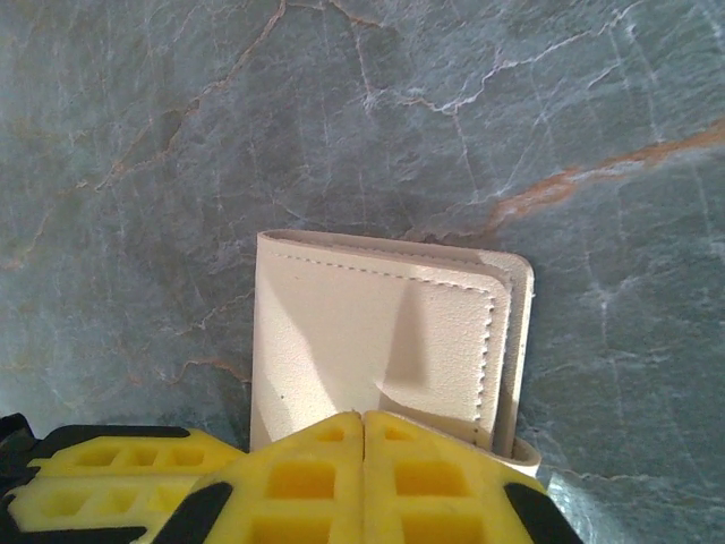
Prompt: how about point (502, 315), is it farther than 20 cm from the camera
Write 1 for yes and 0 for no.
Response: 0

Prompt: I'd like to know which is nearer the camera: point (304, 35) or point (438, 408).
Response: Point (438, 408).

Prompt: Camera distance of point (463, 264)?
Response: 9.5 cm.

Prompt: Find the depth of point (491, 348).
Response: 8.8 cm.

